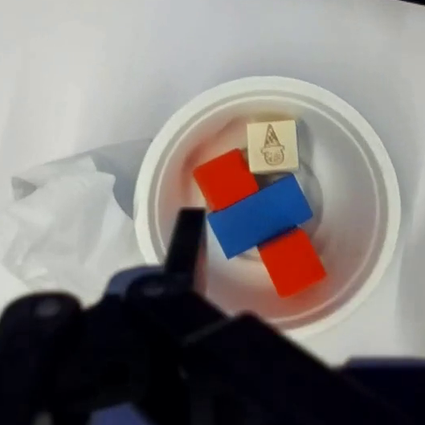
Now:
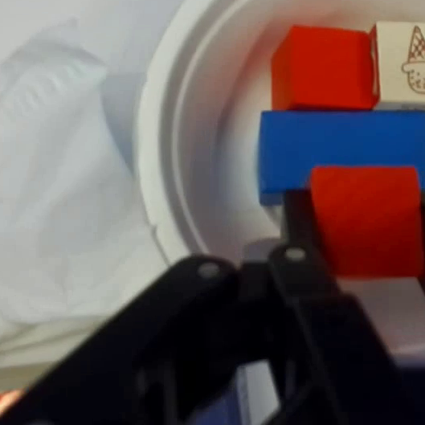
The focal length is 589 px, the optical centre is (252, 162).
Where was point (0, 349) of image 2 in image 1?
hidden
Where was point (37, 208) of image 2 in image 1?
[92, 250]
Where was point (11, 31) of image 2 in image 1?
[42, 128]
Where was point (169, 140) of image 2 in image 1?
[156, 201]
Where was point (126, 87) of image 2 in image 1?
[121, 153]
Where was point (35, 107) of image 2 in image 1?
[79, 197]
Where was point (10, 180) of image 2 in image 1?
[73, 236]
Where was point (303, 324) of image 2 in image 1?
on the gripper
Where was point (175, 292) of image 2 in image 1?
on the gripper
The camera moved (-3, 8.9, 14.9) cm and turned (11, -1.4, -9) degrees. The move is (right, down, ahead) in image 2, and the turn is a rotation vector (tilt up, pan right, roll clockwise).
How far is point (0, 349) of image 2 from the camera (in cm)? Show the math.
In image 1: hidden, so can't triangulate
Depth ≈ 22.3 cm
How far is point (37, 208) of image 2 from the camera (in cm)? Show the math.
In image 1: (92, 250)
Lens distortion: small
With the camera's turn undone = (92, 250) rotated by (-11, 1.4, 9) degrees = (79, 342)
Shift in y = 342 - 208 = 134 px
Pixels from centre = 342 - 162 = 180 px
Depth = (focal length * move down - pixels from centre * move ahead) / shift = (589 * 8.9 - 180 * 14.9) / 134 = (5242.1 - 2682) / 134 = 2560.1 / 134 = 19.1 cm
